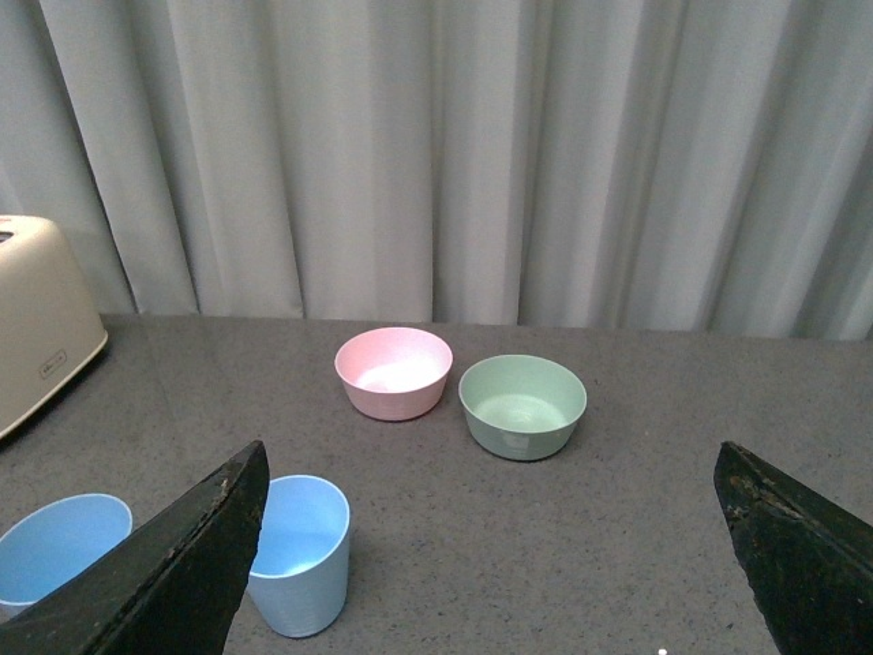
Input: Before I do anything, I need to know how wide the round pink bowl seen at (x=392, y=369) is.
Output: Something like 11.2 cm.
Input: I'd like the distance from the camera to the toaster seen at (x=52, y=333).
Output: The toaster seen at (x=52, y=333) sits about 55.9 cm away.
Input: Please determine how far apart the toaster seen at (x=52, y=333) and the round pink bowl seen at (x=392, y=369) are.
Output: My estimate is 35.5 cm.
Input: Guess how far the round pink bowl seen at (x=392, y=369) is from the lens.
Output: Estimated at 61.2 cm.
